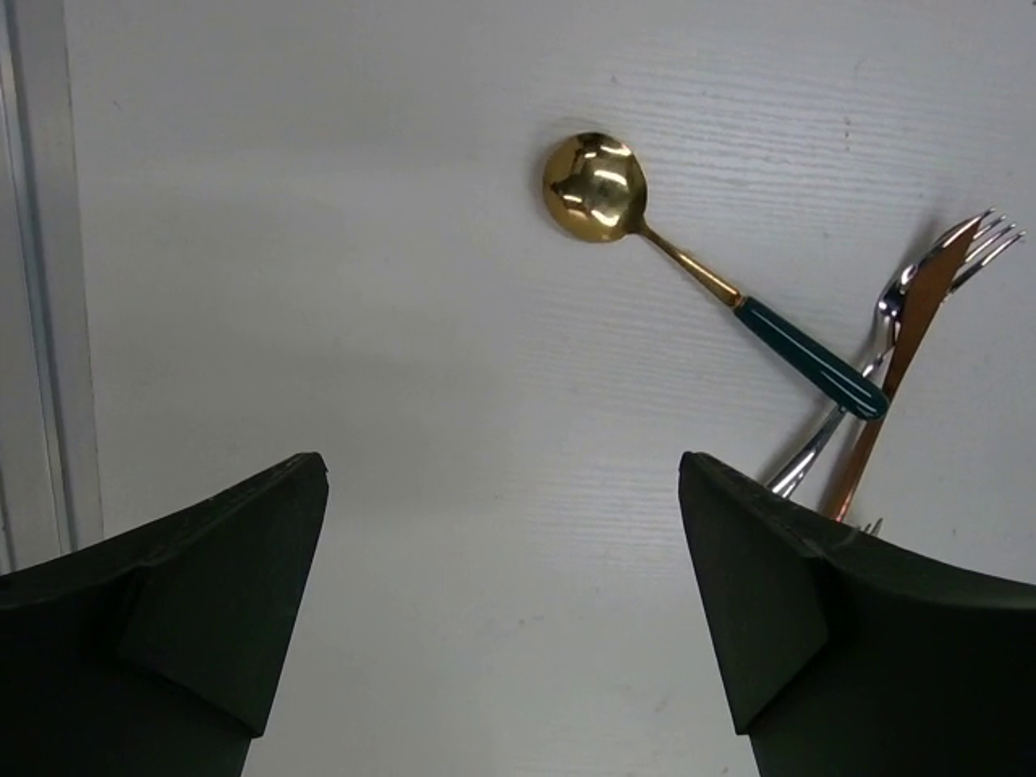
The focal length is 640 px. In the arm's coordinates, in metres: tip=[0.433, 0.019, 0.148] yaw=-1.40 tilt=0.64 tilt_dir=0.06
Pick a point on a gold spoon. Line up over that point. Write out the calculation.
Gold spoon: at (594, 186)
Where the gripper would land: (485, 359)
Error right in the picture ≈ 0.045 m
Error up in the picture ≈ 0.070 m
Picture right, in the arm's axes = (cos(yaw), sin(yaw)) = (cos(-1.40), sin(-1.40)) = (0.170, -0.985)
Picture up, in the arm's axes = (-sin(yaw), cos(yaw)) = (0.985, 0.170)
Move = error right · picture right + error up · picture up = 0.045 · (0.170, -0.985) + 0.070 · (0.985, 0.170) = (0.077, -0.032) m
Goal = tip + move = (0.433, 0.019) + (0.077, -0.032) = (0.510, -0.013) m
Distance to move = √(0.077² + (-0.032)²) = 0.083 m
Lined up before the move (within 0.02 m)? 0.083 ≥ 0.02, so no
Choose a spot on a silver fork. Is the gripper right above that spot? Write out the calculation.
Silver fork: at (994, 235)
Where the gripper would land: (485, 359)
Error right in the picture ≈ 0.227 m
Error up in the picture ≈ 0.050 m
Picture right, in the arm's axes = (cos(yaw), sin(yaw)) = (cos(-1.40), sin(-1.40)) = (0.170, -0.985)
Picture up, in the arm's axes = (-sin(yaw), cos(yaw)) = (0.985, 0.170)
Move = error right · picture right + error up · picture up = 0.227 · (0.170, -0.985) + 0.050 · (0.985, 0.170) = (0.088, -0.215) m
Goal = tip + move = (0.433, 0.019) + (0.088, -0.215) = (0.521, -0.196) m
Distance to move = √(0.088² + (-0.215)²) = 0.232 m
Lined up (within 0.02 m)? 0.232 ≥ 0.02, so no
